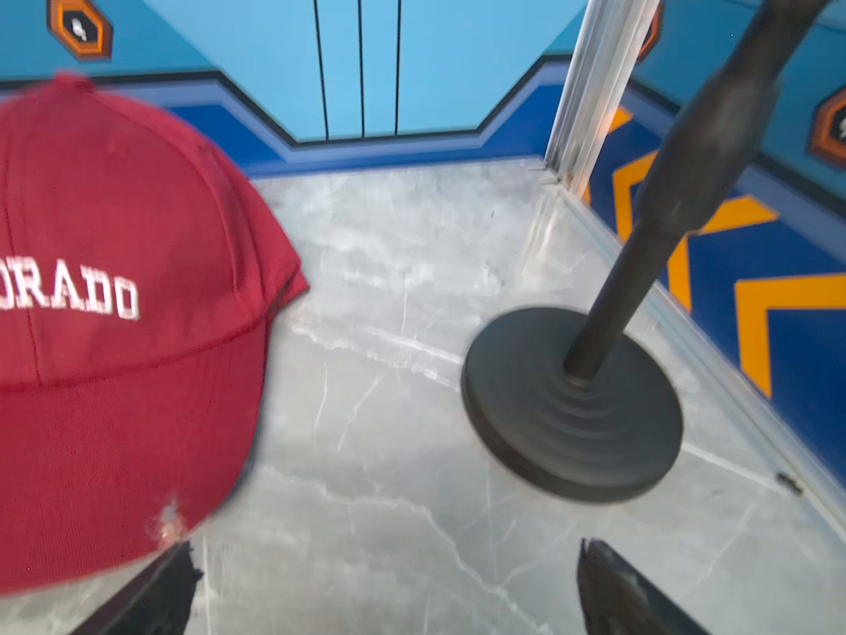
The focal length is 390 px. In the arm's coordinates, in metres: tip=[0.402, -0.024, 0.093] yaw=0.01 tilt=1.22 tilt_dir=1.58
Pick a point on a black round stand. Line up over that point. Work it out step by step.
Black round stand: at (591, 437)
Where the gripper would land: (385, 630)
Gap right in the picture ≈ 0.100 m
Gap up in the picture ≈ 0.071 m
Picture right, in the arm's axes = (cos(yaw), sin(yaw)) = (cos(0.01), sin(0.01)) = (1.000, 0.010)
Picture up, in the arm's axes = (-sin(yaw), cos(yaw)) = (-0.010, 1.000)
Move = gap right · picture right + gap up · picture up = 0.100 · (1.000, 0.010) + 0.071 · (-0.010, 1.000) = (0.099, 0.072) m
Goal = tip + move = (0.402, -0.024) + (0.099, 0.072) = (0.501, 0.048) m
Length of the move = √(0.099² + 0.072²) = 0.122 m
Lined up to begin with (within 0.02 m)? 0.122 ≥ 0.02, so no
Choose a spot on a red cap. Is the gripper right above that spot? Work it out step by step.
Red cap: at (94, 263)
Where the gripper would land: (385, 630)
Gap right in the picture ≈ -0.128 m
Gap up in the picture ≈ 0.110 m
Picture right, in the arm's axes = (cos(yaw), sin(yaw)) = (cos(0.01), sin(0.01)) = (1.000, 0.010)
Picture up, in the arm's axes = (-sin(yaw), cos(yaw)) = (-0.010, 1.000)
Move = gap right · picture right + gap up · picture up = -0.128 · (1.000, 0.010) + 0.110 · (-0.010, 1.000) = (-0.129, 0.109) m
Goal = tip + move = (0.402, -0.024) + (-0.129, 0.109) = (0.273, 0.085) m
Length of the move = √((-0.129)² + 0.109²) = 0.169 m
Lined up (within 0.02 m)? 0.169 ≥ 0.02, so no
